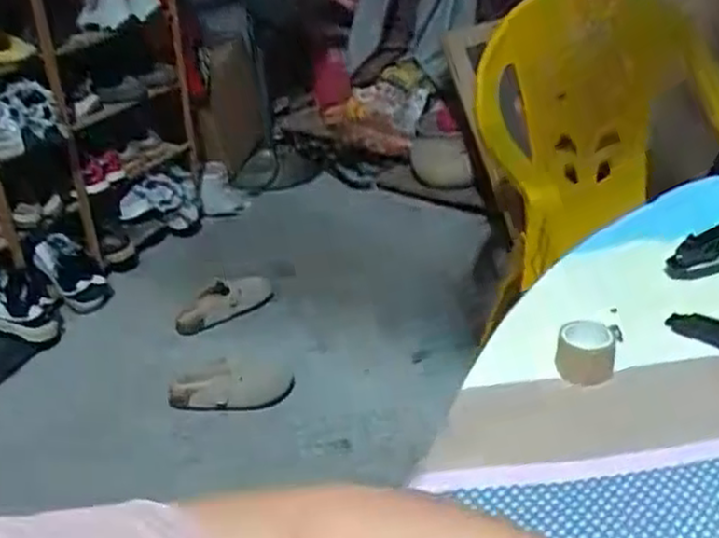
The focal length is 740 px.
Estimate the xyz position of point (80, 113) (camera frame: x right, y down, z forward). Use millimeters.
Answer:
(-906, -506, 2442)

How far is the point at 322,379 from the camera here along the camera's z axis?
6.510 ft

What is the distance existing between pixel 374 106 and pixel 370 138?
131 millimetres

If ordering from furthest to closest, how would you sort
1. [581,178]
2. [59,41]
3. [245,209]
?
[245,209] → [59,41] → [581,178]

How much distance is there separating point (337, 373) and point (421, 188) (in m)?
1.064

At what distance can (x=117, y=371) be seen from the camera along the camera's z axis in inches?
79.91

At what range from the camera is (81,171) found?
223.3cm

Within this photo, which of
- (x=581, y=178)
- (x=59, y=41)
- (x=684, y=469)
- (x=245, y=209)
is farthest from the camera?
(x=245, y=209)

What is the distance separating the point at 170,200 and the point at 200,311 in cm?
62.8

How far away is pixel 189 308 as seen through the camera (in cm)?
203.7

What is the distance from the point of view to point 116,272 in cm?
216.9

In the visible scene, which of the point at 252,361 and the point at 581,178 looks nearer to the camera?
the point at 581,178

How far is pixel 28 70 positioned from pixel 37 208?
1.186 feet

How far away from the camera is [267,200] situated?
9.128 ft

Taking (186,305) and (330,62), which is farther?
(330,62)

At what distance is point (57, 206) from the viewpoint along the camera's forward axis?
6.876 feet

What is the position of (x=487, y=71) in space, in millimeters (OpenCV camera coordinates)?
(287, -444, 1671)

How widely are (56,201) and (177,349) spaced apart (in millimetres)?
550

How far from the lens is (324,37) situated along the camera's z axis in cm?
268.3

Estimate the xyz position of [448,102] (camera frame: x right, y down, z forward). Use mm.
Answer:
(319, -601, 2681)

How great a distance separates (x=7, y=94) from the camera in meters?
1.894

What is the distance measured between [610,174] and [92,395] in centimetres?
145.4

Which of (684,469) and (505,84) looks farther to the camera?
(505,84)
